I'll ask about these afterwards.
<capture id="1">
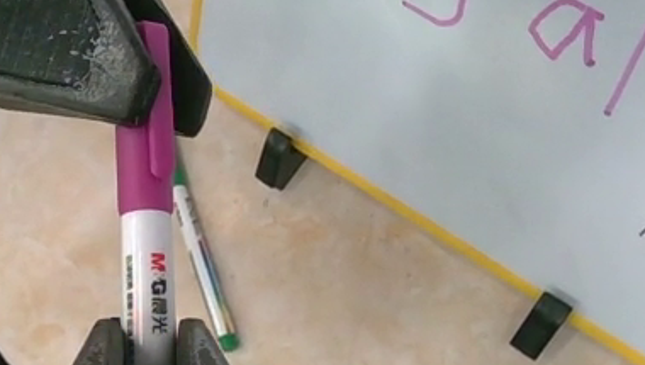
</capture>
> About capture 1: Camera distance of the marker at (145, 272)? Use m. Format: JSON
{"answer_m": 0.134}
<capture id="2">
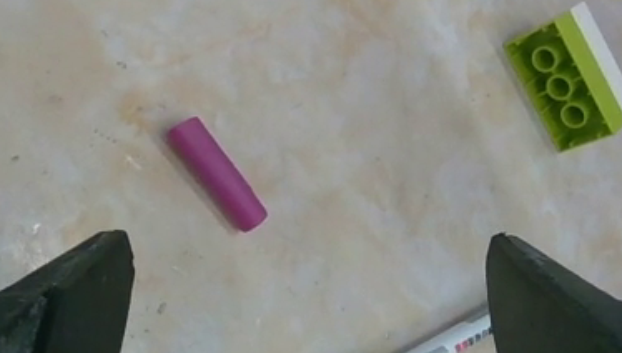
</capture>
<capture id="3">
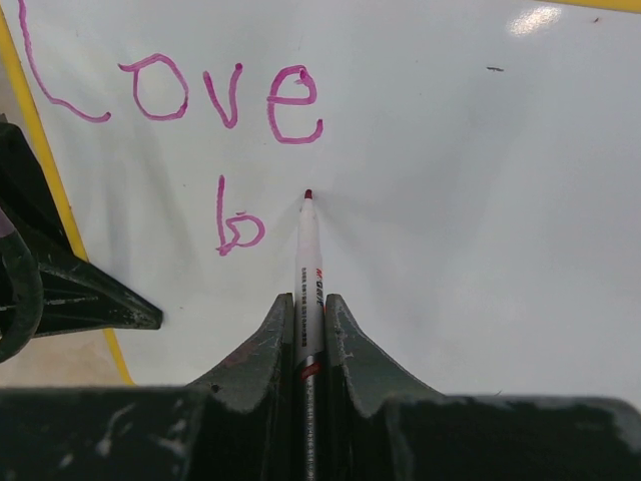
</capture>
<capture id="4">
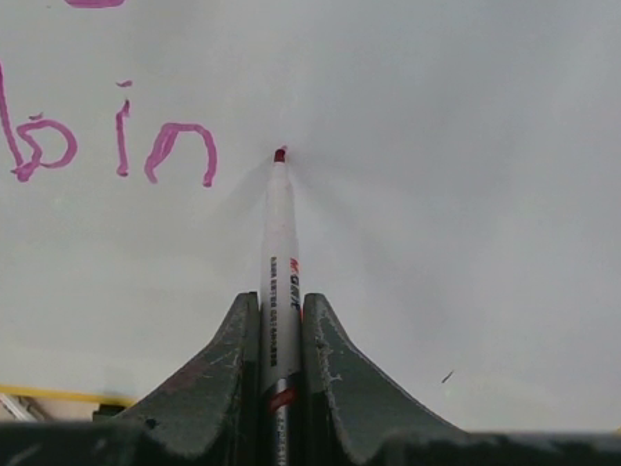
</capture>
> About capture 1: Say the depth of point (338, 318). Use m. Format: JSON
{"answer_m": 0.380}
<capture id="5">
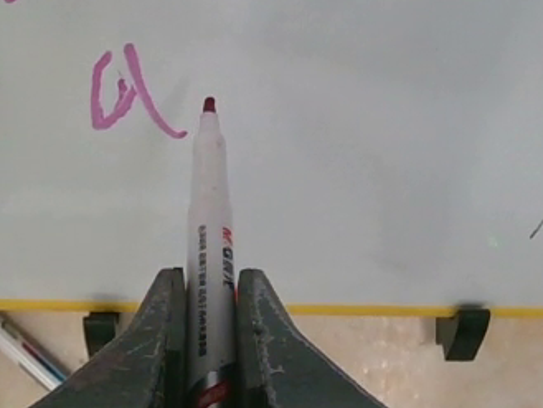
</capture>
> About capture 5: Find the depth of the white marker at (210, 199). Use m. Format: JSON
{"answer_m": 0.159}
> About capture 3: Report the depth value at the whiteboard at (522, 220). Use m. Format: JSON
{"answer_m": 0.192}
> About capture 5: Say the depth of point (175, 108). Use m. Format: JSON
{"answer_m": 0.219}
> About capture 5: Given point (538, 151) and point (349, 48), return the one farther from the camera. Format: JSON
{"answer": "point (538, 151)"}
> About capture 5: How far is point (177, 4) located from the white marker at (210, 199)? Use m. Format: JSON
{"answer_m": 0.064}
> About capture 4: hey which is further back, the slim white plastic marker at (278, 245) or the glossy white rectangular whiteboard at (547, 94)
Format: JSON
{"answer": "glossy white rectangular whiteboard"}
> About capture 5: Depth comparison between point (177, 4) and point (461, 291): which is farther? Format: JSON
{"answer": "point (461, 291)"}
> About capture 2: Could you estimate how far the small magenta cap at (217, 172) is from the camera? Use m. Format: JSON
{"answer_m": 0.232}
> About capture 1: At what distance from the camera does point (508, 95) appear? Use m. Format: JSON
{"answer_m": 0.315}
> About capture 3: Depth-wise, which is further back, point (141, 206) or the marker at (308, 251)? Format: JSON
{"answer": "point (141, 206)"}
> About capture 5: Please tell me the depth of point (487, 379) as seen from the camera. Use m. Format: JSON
{"answer_m": 0.333}
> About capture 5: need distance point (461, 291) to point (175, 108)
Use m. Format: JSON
{"answer_m": 0.144}
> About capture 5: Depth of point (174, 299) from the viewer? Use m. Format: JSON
{"answer_m": 0.114}
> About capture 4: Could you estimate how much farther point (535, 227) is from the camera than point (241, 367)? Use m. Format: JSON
{"answer_m": 0.115}
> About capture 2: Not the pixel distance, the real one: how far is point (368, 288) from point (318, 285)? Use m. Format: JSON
{"answer_m": 0.024}
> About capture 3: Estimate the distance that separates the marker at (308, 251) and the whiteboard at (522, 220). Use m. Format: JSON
{"answer_m": 0.101}
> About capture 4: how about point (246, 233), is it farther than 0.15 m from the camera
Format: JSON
{"answer": true}
